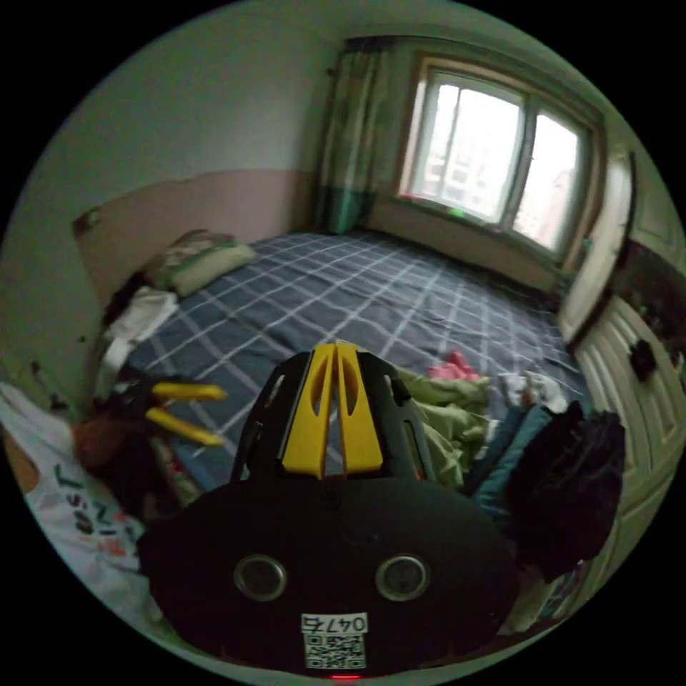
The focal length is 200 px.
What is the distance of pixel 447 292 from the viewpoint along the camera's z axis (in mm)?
1320

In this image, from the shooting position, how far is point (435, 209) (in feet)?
5.29

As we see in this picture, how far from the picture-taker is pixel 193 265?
37.22 inches

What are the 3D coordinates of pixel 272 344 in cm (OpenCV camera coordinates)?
(-29.4, -1.5, 78.7)

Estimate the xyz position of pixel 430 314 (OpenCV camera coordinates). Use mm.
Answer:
(498, -199, 1095)

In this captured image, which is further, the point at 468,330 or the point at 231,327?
the point at 468,330

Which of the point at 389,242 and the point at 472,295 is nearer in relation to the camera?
the point at 472,295

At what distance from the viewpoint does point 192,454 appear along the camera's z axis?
1.455ft

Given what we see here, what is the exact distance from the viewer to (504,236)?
1373 millimetres

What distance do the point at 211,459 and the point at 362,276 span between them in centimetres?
127.3

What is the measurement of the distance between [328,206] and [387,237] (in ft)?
2.44

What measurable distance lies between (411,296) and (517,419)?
929mm

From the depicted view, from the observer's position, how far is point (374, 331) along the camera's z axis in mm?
929

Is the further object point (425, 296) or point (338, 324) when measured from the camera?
point (425, 296)

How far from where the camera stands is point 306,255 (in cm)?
146.7

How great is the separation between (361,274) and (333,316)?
1.744ft

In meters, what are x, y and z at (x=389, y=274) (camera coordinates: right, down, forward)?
(0.324, -0.528, 1.367)

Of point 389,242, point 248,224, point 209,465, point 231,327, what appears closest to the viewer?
point 209,465

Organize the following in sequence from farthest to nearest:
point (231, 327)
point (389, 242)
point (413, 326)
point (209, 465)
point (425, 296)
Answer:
1. point (389, 242)
2. point (425, 296)
3. point (413, 326)
4. point (231, 327)
5. point (209, 465)

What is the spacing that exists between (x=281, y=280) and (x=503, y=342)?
4.610ft

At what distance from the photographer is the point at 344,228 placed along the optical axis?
2.00 metres

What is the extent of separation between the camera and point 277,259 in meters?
1.39

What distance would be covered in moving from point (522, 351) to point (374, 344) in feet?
3.16
